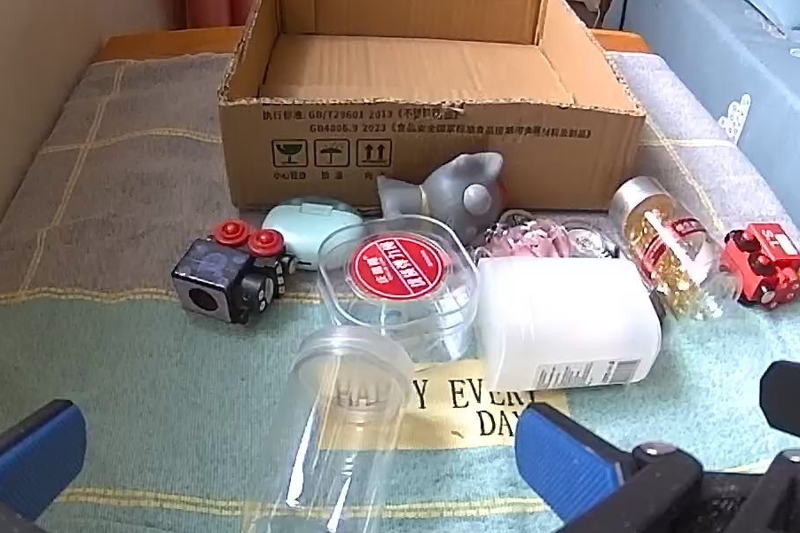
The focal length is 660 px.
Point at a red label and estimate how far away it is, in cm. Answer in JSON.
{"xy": [399, 279], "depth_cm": 30.9}
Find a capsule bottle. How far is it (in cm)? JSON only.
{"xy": [670, 244], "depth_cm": 32.5}
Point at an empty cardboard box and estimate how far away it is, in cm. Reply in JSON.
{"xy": [426, 71], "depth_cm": 51.7}
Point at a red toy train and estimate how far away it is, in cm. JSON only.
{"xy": [763, 266], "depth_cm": 31.7}
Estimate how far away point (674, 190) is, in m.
0.415
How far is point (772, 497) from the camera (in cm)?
7.0
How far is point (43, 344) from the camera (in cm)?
33.6
